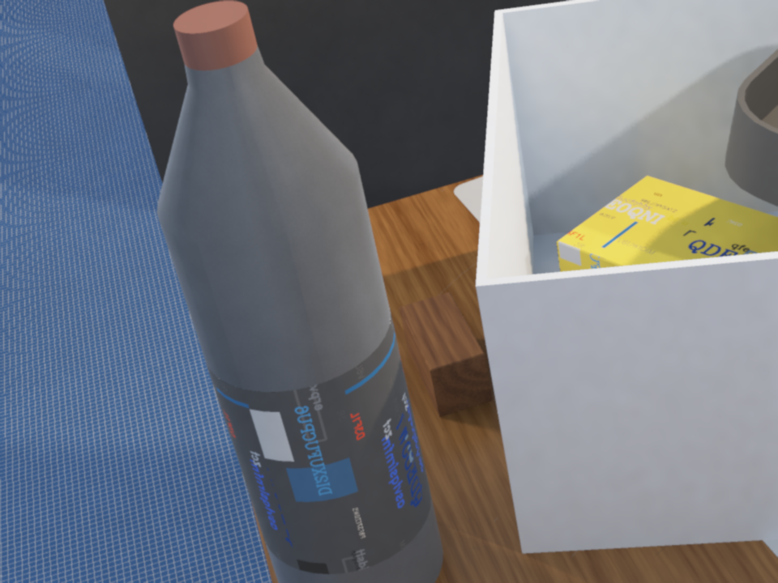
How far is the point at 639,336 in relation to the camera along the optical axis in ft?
1.924

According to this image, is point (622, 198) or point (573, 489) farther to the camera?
point (622, 198)

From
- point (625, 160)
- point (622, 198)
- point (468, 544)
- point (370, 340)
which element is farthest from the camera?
point (625, 160)

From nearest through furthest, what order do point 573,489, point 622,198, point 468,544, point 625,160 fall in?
1. point 573,489
2. point 468,544
3. point 622,198
4. point 625,160

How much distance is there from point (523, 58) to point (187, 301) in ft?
1.154

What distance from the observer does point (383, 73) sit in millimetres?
1236

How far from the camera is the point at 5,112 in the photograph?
315.3cm

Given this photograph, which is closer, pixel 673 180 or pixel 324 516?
pixel 324 516

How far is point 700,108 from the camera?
2.763ft

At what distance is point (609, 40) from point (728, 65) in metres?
0.078

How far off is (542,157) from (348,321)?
1.153ft

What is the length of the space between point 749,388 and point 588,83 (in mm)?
302

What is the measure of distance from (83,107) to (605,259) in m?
2.523

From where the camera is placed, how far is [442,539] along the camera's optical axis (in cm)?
69.2

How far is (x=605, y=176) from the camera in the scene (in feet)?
2.880

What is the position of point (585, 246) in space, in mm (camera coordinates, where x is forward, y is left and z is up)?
(773, -116, 27)

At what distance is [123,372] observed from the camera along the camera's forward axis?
7.162 ft

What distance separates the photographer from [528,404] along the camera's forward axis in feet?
2.019

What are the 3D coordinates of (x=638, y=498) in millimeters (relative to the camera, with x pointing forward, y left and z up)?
(644, -123, -102)

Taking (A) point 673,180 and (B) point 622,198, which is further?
(A) point 673,180

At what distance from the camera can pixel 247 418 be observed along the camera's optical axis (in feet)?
1.918

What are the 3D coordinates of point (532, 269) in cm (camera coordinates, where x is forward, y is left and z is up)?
(87.3, -9.6, 1.5)

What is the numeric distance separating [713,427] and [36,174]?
2.439 m
